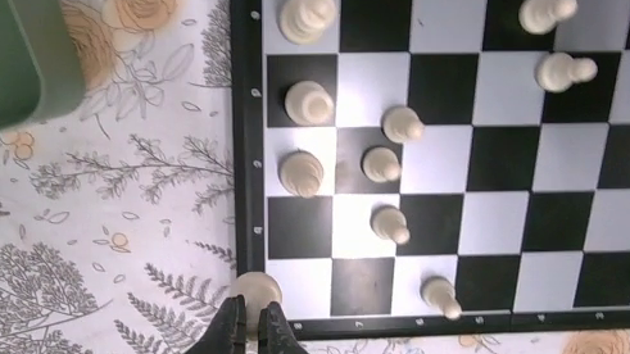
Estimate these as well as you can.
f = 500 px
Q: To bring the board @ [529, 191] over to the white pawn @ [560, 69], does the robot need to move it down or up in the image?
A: up
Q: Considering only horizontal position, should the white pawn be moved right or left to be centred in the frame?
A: left
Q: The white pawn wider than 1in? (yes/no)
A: no
